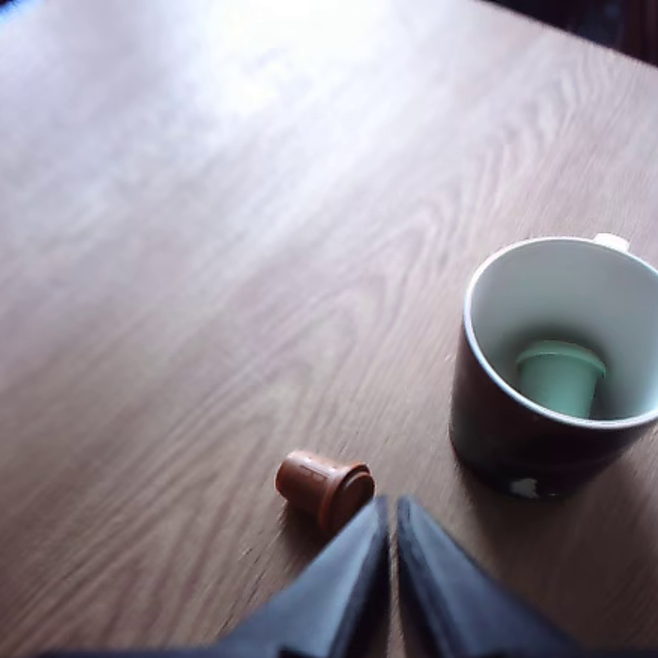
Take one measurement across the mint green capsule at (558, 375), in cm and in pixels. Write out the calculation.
Actual span ~ 3.4 cm
Endpoints: (516, 359), (595, 389)
Span in the image = sqrt((595 - 516)**2 + (389 - 359)**2) = 85 px
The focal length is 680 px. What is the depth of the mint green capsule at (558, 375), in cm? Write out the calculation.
Distance = focal length * actual span / span in the image = 680 * 3.4 / 85 = 27.2 cm
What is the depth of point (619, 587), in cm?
26.8
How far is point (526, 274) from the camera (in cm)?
27.0
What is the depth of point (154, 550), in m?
0.268
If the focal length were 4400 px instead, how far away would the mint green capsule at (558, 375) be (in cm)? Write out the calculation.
Distance = focal length * actual span / span in the image = 4400 * 3.4 / 85 = 176.0 cm
